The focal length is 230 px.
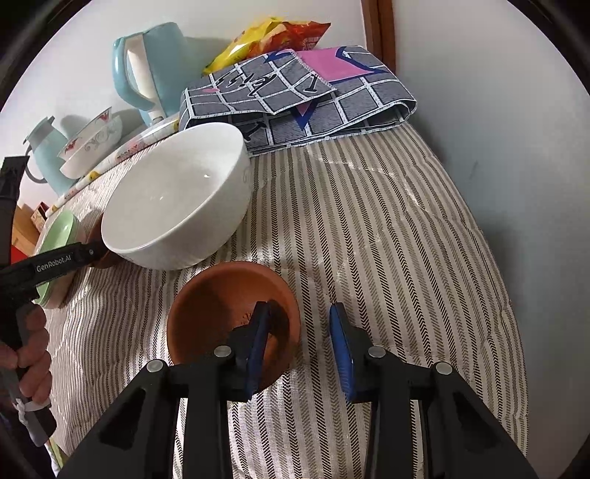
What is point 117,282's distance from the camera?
0.544 ft

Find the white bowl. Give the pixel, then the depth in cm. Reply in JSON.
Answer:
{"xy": [177, 199], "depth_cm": 16.8}

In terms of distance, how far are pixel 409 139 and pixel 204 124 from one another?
196 mm

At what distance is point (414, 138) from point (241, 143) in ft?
0.583

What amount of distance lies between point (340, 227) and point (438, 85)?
34.0cm

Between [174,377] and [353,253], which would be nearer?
[174,377]

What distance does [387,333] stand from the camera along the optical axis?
11.4 cm

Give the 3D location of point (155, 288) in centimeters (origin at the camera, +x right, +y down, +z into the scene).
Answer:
(-11.7, 3.0, 15.5)

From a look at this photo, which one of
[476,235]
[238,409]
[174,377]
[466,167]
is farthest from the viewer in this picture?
[466,167]

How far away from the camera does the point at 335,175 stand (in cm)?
18.0

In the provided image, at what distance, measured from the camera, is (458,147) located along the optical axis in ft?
0.883

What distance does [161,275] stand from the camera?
0.524 ft

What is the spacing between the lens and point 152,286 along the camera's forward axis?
15.6 centimetres

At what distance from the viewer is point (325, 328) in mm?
122

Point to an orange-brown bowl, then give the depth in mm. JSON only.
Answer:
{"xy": [221, 306], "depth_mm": 123}

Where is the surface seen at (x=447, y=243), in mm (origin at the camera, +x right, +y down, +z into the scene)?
(103, -5, 134)

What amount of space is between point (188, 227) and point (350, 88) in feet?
0.719

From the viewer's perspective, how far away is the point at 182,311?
11.1cm

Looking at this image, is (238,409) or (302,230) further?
(302,230)
